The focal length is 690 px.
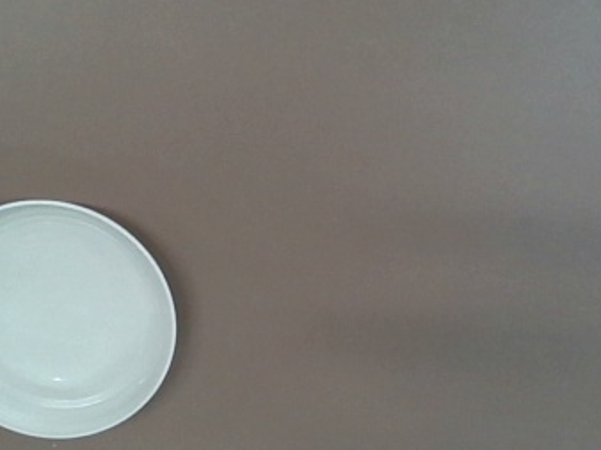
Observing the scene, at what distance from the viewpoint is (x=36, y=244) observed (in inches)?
20.37

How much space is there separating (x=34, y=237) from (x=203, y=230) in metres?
0.131

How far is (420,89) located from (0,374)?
1.317ft

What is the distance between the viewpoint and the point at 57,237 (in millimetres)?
517

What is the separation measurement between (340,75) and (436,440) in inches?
12.37

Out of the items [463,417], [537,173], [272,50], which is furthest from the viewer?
[463,417]

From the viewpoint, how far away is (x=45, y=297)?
53.0 centimetres

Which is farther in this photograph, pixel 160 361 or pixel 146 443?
pixel 146 443

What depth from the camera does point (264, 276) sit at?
54.5 centimetres

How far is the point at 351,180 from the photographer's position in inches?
20.96

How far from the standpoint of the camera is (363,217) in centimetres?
54.0

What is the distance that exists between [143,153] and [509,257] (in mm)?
296

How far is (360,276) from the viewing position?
0.551 m

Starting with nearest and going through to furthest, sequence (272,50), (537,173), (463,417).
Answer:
(272,50)
(537,173)
(463,417)

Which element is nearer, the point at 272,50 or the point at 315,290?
the point at 272,50

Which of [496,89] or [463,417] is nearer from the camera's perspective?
[496,89]

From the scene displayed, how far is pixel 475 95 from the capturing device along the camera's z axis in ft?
1.721

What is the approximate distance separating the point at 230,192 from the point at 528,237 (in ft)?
0.772

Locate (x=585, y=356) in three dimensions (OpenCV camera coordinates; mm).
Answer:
(231, 108, 584)

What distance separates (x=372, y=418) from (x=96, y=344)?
0.237 meters

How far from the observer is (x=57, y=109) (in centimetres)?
50.0

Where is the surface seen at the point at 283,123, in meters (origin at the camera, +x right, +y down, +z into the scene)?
(-0.014, -0.076, 0.517)

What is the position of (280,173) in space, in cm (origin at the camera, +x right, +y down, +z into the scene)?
(-1.6, -3.9, 52.6)
